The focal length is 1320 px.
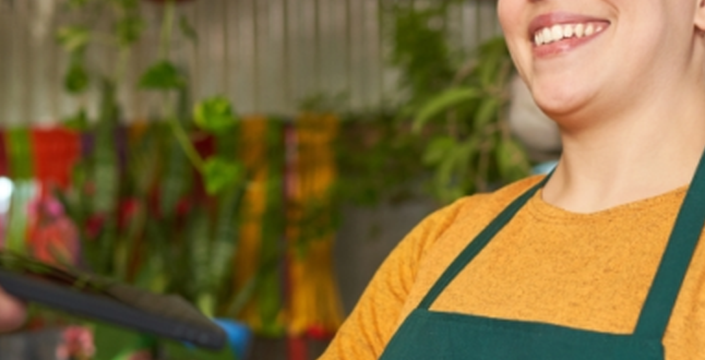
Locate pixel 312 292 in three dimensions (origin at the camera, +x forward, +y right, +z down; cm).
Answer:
(548, -17, 46)

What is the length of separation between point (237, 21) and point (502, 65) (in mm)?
3678

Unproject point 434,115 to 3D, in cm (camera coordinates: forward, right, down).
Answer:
(379, 23, -18)

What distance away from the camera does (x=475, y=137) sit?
11.7 feet

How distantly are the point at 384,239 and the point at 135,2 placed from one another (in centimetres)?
290

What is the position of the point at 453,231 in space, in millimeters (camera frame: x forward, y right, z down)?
(1566, 116, 60)

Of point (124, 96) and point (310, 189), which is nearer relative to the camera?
point (310, 189)

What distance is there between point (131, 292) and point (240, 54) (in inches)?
245

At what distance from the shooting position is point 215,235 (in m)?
4.70

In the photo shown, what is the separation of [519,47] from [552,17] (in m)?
0.07

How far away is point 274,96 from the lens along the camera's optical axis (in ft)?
22.8

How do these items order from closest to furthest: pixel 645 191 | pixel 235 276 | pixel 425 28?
pixel 645 191 → pixel 425 28 → pixel 235 276

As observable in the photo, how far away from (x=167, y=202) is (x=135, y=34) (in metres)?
1.11

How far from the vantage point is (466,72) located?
3669 millimetres

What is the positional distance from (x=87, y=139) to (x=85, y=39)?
80.3 inches

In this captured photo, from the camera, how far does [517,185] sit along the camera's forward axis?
1.61 metres

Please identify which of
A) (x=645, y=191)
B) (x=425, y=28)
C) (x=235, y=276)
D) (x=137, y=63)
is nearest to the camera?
(x=645, y=191)

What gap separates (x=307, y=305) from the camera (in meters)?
5.44

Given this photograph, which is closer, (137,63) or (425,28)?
(425,28)

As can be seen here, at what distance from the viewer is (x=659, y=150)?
4.74 ft

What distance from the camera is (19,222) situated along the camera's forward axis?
17.8ft

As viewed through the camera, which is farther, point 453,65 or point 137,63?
point 137,63

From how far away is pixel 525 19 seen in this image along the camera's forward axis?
1.50 m
